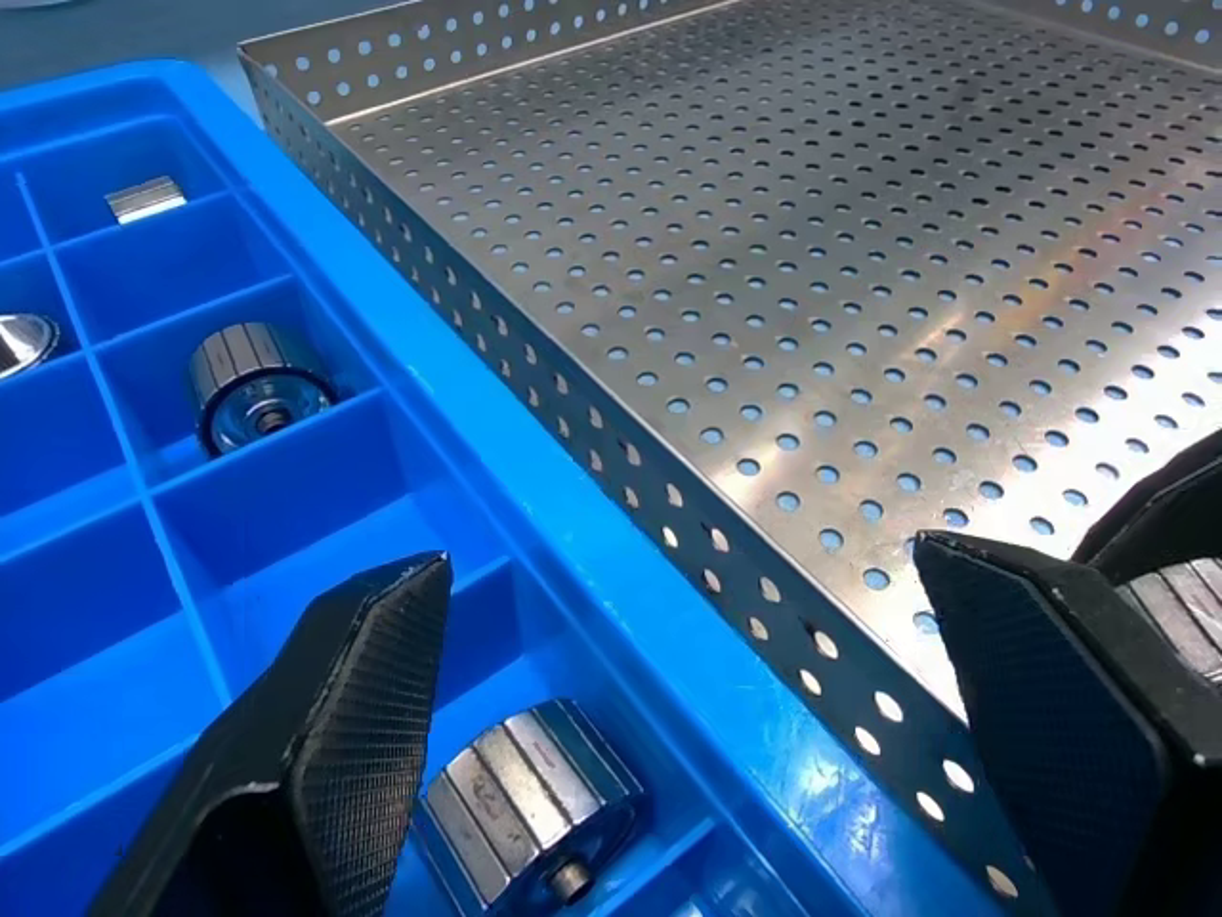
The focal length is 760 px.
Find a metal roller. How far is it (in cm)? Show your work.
Position in the image: (531, 810)
Endpoints: (445, 885), (613, 751)
Apparent size = √((613 − 445)² + (885 − 751)²) = 215 px
Physical size ≈ 3.2 cm
Depth = focal length × physical size / apparent size = 760 × 3.2 / 215 = 11.3 cm
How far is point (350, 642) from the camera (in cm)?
7.4
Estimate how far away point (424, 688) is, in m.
0.097
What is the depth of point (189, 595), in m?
0.130
